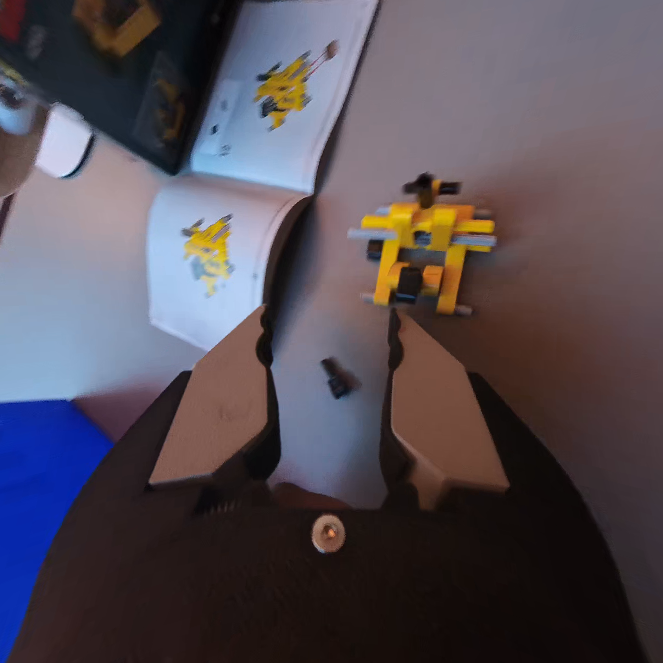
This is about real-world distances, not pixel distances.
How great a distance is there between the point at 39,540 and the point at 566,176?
0.31 meters

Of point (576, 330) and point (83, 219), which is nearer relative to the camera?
point (576, 330)

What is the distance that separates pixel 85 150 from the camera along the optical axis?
0.26 metres

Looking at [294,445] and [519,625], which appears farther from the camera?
[294,445]

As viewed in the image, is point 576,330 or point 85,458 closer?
point 576,330

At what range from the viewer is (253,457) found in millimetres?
68

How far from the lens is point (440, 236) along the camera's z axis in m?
0.13

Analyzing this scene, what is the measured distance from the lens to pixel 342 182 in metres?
0.17

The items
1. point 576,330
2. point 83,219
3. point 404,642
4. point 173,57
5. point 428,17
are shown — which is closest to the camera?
point 404,642

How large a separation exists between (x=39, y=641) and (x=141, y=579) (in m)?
0.01

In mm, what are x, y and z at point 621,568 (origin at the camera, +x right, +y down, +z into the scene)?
(123, 100, 119)

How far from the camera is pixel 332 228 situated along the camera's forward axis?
173mm

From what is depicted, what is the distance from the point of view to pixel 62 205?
26.2 cm

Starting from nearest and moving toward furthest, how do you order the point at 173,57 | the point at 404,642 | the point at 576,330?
the point at 404,642 → the point at 576,330 → the point at 173,57

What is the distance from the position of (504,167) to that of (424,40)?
0.09 meters

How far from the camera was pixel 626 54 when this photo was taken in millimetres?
129

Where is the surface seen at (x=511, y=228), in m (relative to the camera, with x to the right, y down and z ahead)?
(0.088, -0.050, 0.141)

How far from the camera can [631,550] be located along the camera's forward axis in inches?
4.66

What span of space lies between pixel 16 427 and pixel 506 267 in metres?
0.32

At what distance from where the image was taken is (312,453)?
0.17 meters

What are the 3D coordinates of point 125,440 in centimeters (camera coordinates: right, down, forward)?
(-5.0, 2.7, 7.0)

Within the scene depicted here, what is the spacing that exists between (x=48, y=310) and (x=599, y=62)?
1.366ft

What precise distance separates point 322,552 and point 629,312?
0.517 ft
